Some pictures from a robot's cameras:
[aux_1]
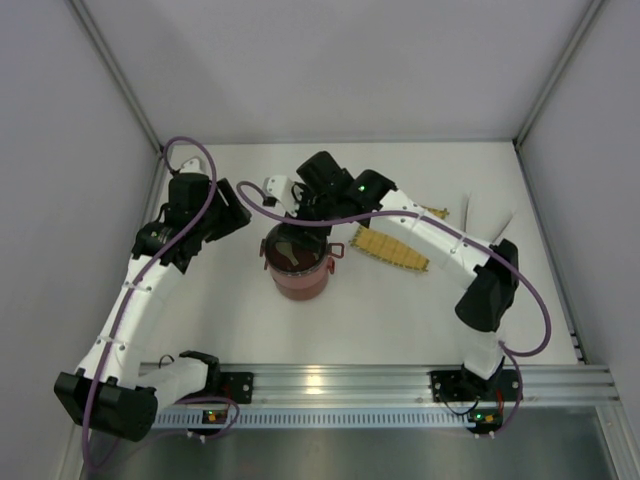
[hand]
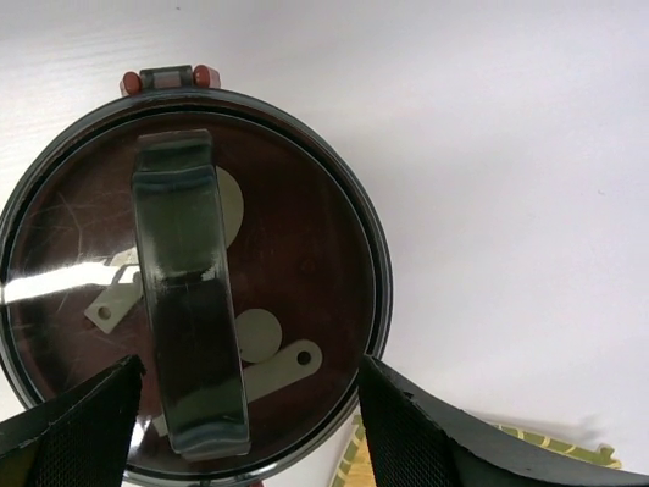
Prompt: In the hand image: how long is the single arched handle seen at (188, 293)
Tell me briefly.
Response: That's around 10.4 centimeters.

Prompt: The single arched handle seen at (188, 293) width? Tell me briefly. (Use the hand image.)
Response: About 2.3 centimeters, judging by the image.

